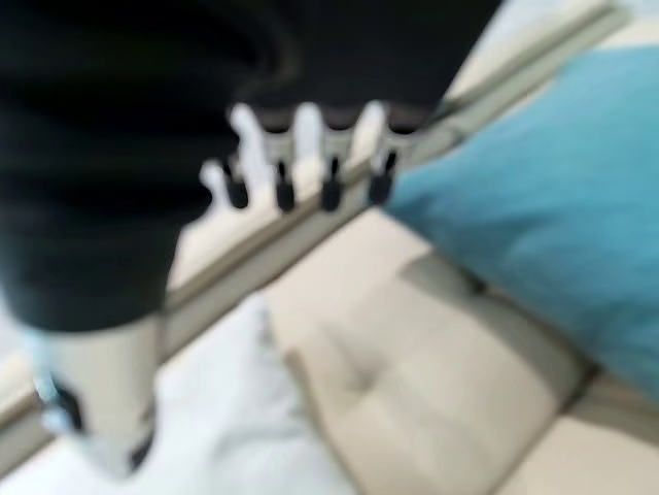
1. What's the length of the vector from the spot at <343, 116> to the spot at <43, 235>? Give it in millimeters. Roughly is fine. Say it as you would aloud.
Ninety-five millimetres
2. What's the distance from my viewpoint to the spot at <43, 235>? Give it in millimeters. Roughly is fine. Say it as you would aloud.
Seventy-three millimetres
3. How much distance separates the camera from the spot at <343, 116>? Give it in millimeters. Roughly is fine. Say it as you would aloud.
One hundred sixteen millimetres
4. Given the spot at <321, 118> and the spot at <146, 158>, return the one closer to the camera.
The spot at <146, 158>
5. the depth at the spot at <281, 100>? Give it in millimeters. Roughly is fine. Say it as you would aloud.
Seventy-nine millimetres
